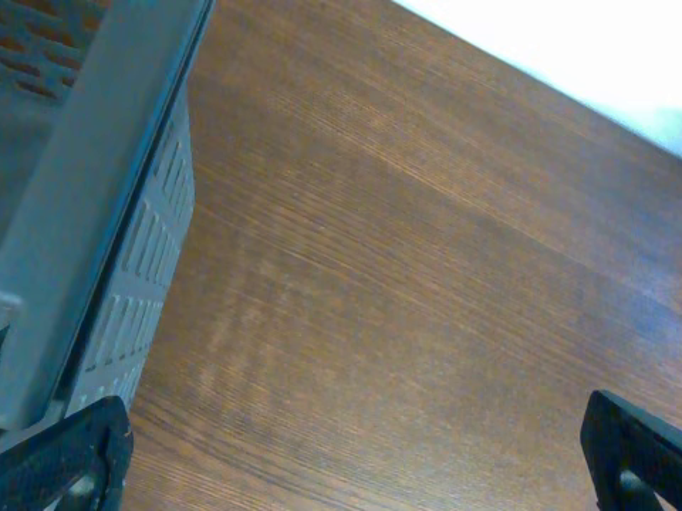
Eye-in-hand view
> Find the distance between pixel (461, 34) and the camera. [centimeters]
The distance between the lens and pixel (461, 34) is 43.0 centimeters.
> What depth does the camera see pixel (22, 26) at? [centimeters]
Looking through the camera, pixel (22, 26) is about 27.2 centimeters away.
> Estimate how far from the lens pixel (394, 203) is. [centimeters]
Pixel (394, 203) appears at a camera distance of 39.4 centimeters.
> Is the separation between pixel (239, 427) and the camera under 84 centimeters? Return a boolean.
true
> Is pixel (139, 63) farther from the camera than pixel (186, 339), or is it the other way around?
Comparing how far pixel (139, 63) and pixel (186, 339) are from the camera, the farther is pixel (186, 339).
